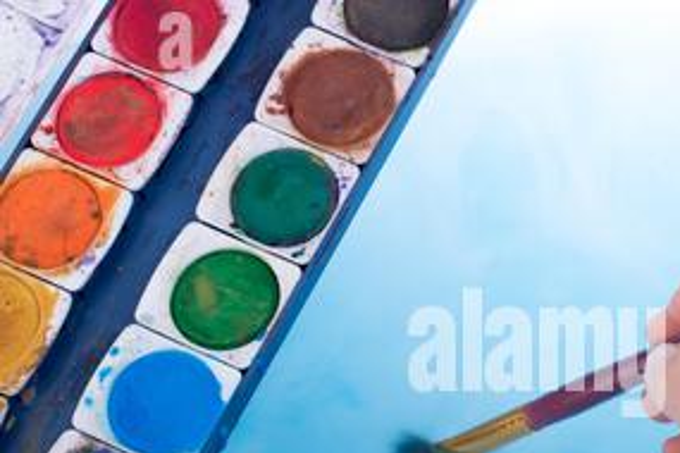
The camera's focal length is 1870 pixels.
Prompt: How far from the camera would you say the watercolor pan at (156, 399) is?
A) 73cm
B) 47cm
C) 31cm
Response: B

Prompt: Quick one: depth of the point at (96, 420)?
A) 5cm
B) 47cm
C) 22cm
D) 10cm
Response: B

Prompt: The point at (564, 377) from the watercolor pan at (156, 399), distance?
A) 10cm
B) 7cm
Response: A

